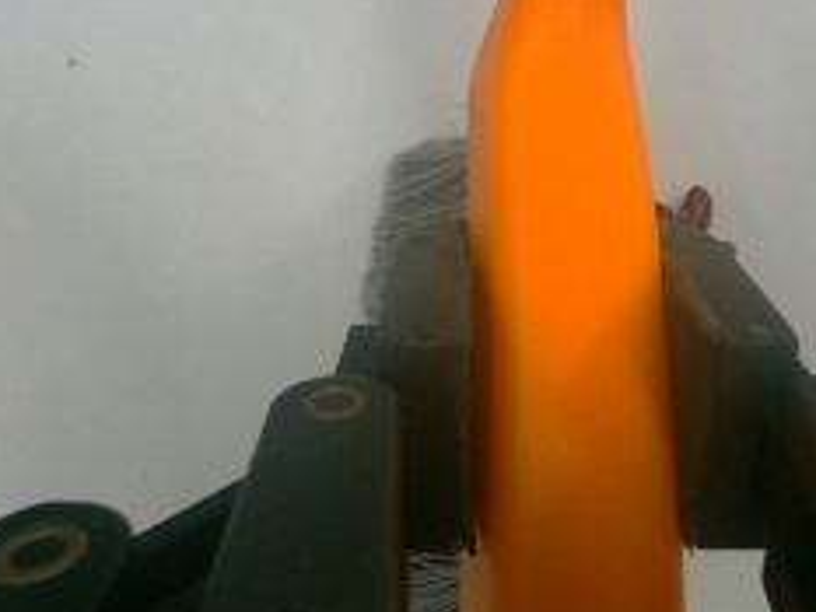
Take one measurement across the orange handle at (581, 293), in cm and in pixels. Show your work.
True span ≈ 2.1 cm
Edge pixels: (478, 293), (660, 293)
Span in the image = 660 - 478 = 182 px
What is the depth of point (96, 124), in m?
0.165
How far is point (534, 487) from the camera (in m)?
0.081
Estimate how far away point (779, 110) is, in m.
0.171
